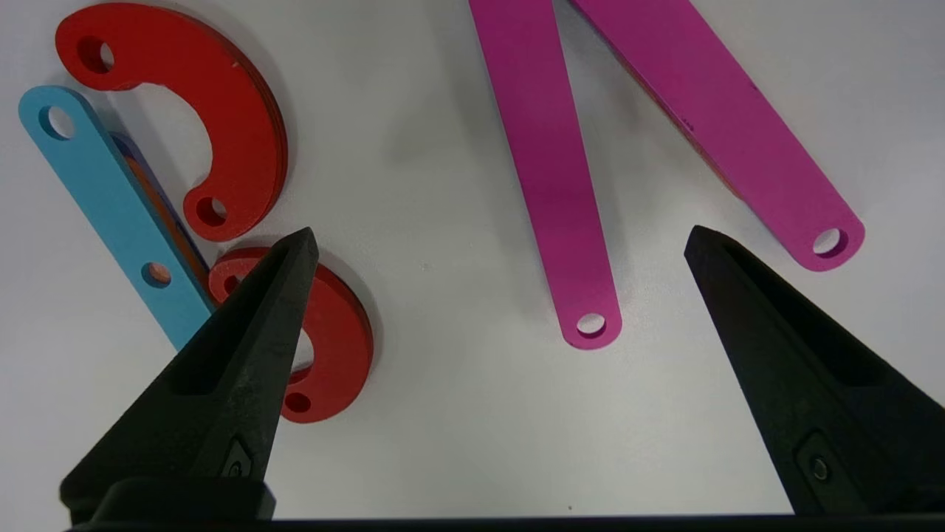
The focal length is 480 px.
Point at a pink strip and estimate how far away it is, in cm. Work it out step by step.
Position in the image: (517, 26)
Endpoints: (519, 178), (586, 159)
Size in the image = √((586 − 519)² + (178 − 159)²) = 70 px
True size ≈ 1.9 cm
Distance from the camera = focal length × true size ÷ size in the image = 480 × 1.9 ÷ 70 = 13.0 cm
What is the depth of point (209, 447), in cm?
6.8
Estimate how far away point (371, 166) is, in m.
0.149
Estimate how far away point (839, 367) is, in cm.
8.1
